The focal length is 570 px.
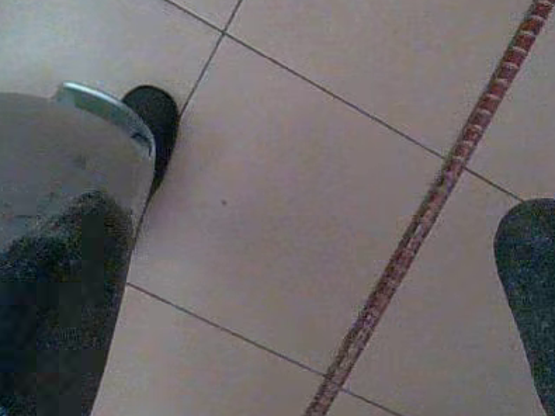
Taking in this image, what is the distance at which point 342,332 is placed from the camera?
2.274 ft

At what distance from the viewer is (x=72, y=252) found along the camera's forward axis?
0.250ft

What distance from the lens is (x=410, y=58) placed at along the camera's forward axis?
638mm

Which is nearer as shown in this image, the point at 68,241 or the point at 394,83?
the point at 68,241

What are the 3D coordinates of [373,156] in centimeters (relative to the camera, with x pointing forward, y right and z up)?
(65.8, 11.0, 6.0)

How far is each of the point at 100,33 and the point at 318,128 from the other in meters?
0.26

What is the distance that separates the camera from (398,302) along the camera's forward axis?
696mm

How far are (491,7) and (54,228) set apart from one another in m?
0.66

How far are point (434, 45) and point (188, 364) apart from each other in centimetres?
46.7

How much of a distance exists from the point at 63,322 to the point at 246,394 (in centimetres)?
65.6

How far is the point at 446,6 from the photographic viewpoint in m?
0.63

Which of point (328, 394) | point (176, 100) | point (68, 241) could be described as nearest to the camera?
point (68, 241)

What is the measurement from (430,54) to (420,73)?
0.96 inches

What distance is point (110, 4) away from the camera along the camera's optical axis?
58.6cm

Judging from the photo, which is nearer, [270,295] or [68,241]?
[68,241]

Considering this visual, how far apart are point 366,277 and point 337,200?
101 millimetres

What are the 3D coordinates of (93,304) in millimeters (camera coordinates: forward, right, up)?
(82, -27, -14)

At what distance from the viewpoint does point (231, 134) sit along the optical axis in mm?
633

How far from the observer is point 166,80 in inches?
24.09

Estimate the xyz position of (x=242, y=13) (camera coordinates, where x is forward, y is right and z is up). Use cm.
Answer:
(60.5, -3.9, 21.1)

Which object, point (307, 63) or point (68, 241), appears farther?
point (307, 63)

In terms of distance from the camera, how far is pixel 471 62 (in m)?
0.65

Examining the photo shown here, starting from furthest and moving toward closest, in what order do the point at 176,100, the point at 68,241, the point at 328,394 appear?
the point at 328,394
the point at 176,100
the point at 68,241
